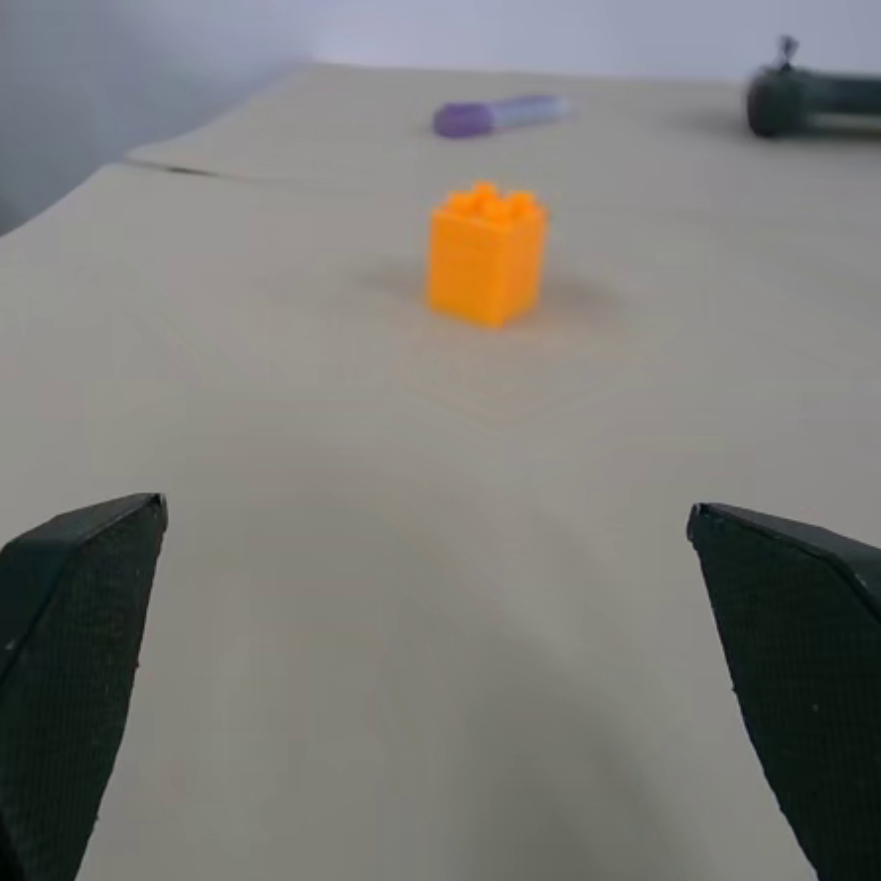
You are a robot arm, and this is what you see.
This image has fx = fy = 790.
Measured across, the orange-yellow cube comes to 42 millimetres.
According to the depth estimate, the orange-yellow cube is 275 millimetres from the camera.
